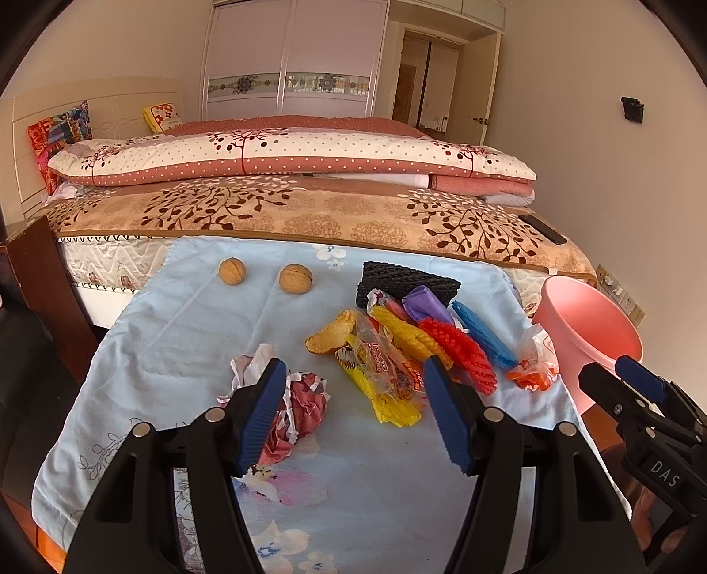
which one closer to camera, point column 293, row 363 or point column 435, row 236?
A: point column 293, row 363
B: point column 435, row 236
A: point column 293, row 363
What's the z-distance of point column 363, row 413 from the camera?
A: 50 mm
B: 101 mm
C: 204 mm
C: 204 mm
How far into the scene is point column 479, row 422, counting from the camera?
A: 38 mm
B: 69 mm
B: 69 mm
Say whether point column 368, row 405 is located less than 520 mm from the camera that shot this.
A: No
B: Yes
B: Yes
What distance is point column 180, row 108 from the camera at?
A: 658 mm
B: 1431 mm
B: 1431 mm
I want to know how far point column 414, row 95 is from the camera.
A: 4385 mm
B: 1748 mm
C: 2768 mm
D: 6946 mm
C: 2768 mm
